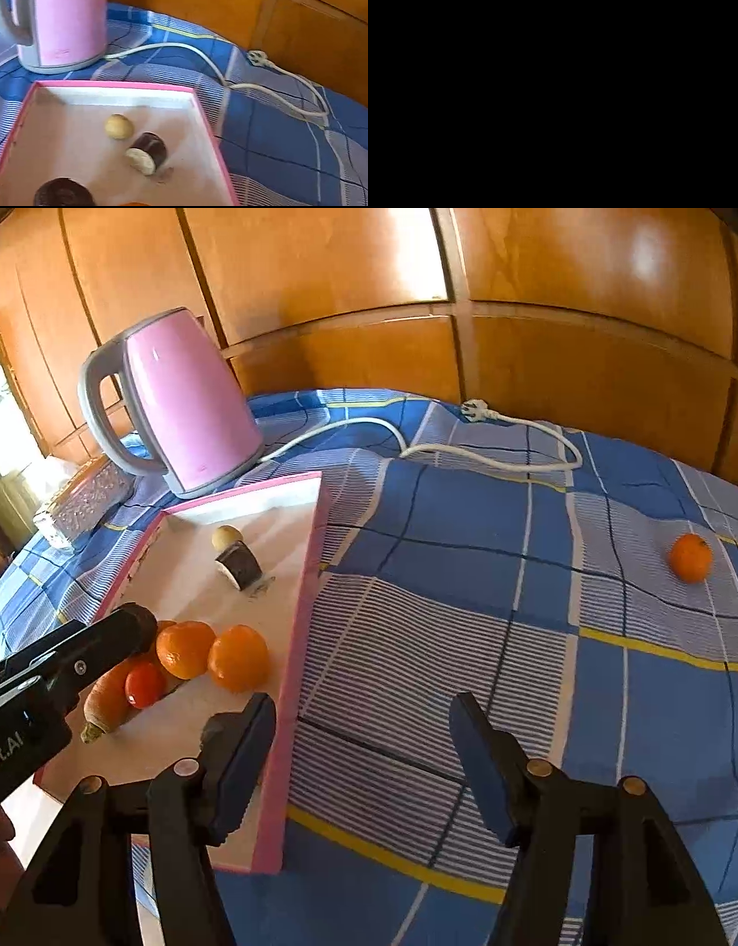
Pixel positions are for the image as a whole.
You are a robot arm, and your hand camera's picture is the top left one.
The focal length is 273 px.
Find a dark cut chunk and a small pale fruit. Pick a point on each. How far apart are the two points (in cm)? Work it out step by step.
Dark cut chunk: at (147, 150), depth ≈ 23.2 cm
Small pale fruit: at (118, 127), depth ≈ 26.4 cm
Gap across the image ≈ 3.7 cm
Depth gap = 26.4 - 23.2 = 3.2 cm
Total distance = √(gap across the image² + depth gap²) = √(3.7² + 3.2²) = 4.9 cm
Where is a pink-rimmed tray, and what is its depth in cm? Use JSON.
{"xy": [217, 162], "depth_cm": 23.7}
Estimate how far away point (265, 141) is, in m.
0.32
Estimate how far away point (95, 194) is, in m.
0.22
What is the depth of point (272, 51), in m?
0.49
